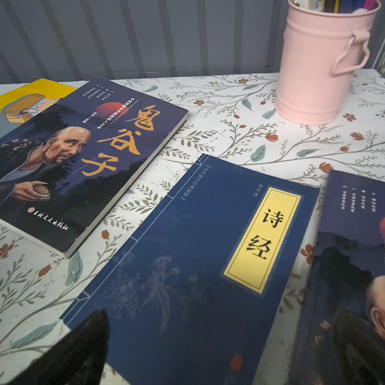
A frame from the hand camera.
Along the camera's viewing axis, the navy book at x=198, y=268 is 0.178m out.
